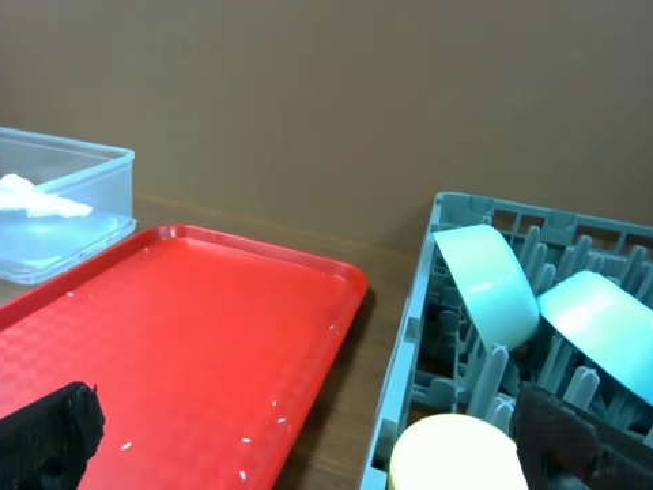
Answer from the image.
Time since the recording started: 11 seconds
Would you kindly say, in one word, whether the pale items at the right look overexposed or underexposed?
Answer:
Overexposed
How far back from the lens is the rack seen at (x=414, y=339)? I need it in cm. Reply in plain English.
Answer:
It's roughly 28 centimetres from the lens.
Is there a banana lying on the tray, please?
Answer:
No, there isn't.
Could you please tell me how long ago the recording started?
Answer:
11 seconds ago
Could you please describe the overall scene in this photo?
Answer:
A red tray with a few small white bits on it lies on a wooden surface, with a clear plastic tub holding something white to its left. To the right is a blue-grey rack with upright prongs, holding pale, rounded items. Dark gripper parts show at the lower edges, and a plain brownish wall is behind everything.
